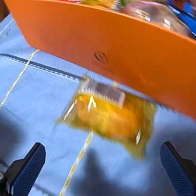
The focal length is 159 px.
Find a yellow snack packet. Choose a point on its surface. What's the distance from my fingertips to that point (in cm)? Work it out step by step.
Where the fingertips would meet: pixel (104, 143), depth ≈ 12.9 cm
Yellow snack packet: pixel (112, 115), depth ≈ 16.4 cm
Ahead = object depth - fingertip depth = 16.4 - 12.9 = 3.5 cm
Right of the fingertips ≈ 0.9 cm
Down from the fingertips ≈ -2.0 cm
Distance = √(ahead² + right² + down²) = √(3.5² + 0.9² + (-2.0)²) = 4.1 cm
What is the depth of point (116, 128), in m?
0.17
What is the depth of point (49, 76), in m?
0.23
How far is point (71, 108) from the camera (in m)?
0.18
